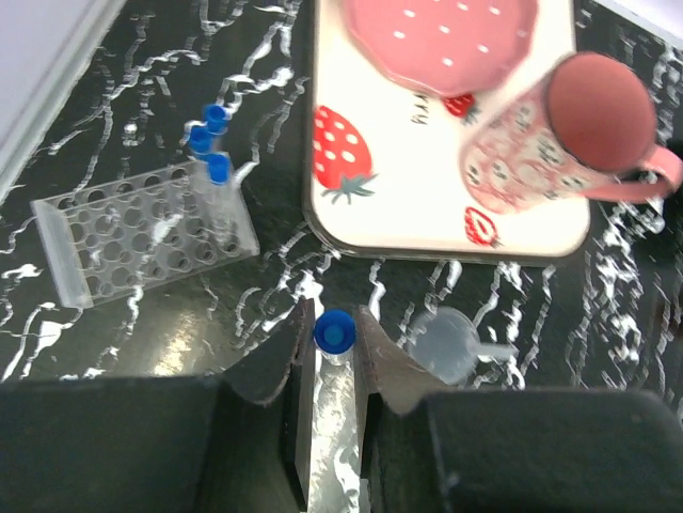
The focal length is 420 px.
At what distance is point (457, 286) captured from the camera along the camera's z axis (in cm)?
36.2

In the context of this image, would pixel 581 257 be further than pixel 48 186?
Yes

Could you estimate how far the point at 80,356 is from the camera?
29.7 centimetres

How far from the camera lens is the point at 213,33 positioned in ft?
1.151

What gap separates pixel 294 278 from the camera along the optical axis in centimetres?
33.5

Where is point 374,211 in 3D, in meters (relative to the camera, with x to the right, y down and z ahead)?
(0.026, -0.042, 0.352)

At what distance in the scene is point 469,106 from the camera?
1.264 feet

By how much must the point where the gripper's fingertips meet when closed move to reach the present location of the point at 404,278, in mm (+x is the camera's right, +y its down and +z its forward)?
(54, -4, 204)

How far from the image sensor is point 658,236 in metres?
0.412

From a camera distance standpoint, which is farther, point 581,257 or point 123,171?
point 581,257

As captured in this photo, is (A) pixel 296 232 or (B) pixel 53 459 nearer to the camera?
(B) pixel 53 459

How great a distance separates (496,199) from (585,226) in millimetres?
102

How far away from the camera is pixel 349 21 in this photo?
359 millimetres

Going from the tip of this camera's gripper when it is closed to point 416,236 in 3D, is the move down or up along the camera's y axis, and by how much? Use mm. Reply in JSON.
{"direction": "up", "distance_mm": 40}

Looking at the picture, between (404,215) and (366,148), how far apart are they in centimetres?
6.7

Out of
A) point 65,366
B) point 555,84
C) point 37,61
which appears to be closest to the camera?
point 555,84

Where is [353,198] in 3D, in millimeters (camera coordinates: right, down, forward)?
(9, -52, 351)

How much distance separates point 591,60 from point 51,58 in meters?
0.395

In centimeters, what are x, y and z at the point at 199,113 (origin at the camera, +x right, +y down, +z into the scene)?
(-11.8, -12.0, 33.9)

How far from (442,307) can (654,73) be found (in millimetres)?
356

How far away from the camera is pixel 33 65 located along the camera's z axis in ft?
1.034

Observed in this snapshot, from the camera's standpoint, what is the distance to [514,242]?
369mm

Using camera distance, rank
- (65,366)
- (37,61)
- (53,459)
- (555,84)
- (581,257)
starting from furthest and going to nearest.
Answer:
(581,257)
(37,61)
(65,366)
(555,84)
(53,459)

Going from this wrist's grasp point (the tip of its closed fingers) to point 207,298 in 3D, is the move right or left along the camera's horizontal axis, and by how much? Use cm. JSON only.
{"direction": "left", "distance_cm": 10.2}

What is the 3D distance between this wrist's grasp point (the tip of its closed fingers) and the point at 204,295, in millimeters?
200

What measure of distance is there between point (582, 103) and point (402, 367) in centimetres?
26.6

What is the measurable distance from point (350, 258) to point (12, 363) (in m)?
0.256
